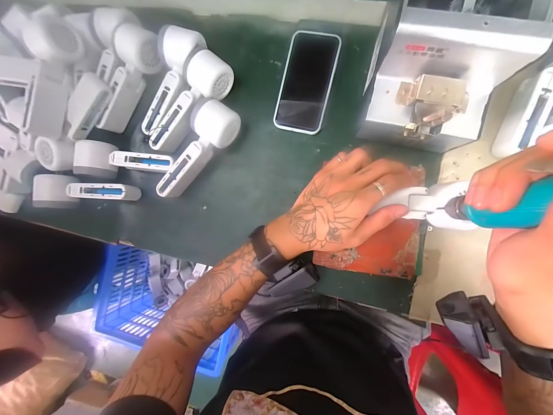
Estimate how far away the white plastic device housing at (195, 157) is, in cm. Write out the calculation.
Edge pixels: (218, 100), (171, 197)
Actual span across the line of sight ≈ 16.5 cm
Span in pixels = √((218 - 171)² + (197 - 100)²) = 108 px
Focal length ≈ 240 px
Distance from the camera = focal length × actual span / span in pixels = 240 × 16.5 / 108 = 36.7 cm
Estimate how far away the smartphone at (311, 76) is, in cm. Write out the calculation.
Edge pixels: (319, 32), (295, 132)
Actual span across the line of sight ≈ 15.5 cm
Span in pixels = √((319 - 295)² + (132 - 32)²) = 103 px
Distance from the camera = focal length × actual span / span in pixels = 240 × 15.5 / 103 = 36.1 cm
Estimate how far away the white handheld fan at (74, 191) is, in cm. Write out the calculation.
Edge pixels: (32, 189), (141, 196)
Actual span across the line of sight ≈ 18.1 cm
Span in pixels = √((141 - 32)² + (196 - 189)²) = 109 px
Distance from the camera = focal length × actual span / span in pixels = 240 × 18.1 / 109 = 39.9 cm
